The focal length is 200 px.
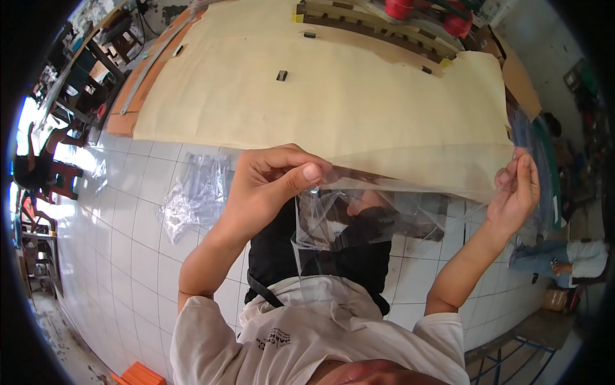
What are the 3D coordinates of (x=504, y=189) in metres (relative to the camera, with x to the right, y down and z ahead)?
(0.242, -0.010, 0.168)

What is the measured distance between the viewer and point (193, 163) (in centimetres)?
107.2

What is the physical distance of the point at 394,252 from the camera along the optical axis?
3.692ft

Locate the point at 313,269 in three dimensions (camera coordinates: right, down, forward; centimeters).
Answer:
(-0.6, 17.6, 46.6)

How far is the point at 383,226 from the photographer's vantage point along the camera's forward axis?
16.94 inches

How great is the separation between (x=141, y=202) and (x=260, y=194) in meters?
1.564

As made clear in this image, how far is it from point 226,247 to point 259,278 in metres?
0.316

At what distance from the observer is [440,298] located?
1.022 feet

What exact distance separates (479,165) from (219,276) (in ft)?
1.752

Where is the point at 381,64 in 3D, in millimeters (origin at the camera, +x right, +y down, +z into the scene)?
(127, -259, 309)

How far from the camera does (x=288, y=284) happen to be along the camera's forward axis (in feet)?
1.457

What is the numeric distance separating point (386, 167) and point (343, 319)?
1.028ft

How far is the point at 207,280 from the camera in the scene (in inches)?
10.51

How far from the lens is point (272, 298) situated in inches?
16.06

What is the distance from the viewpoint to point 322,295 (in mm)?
403

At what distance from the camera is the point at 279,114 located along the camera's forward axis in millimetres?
275

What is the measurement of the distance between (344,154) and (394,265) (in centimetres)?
107.3
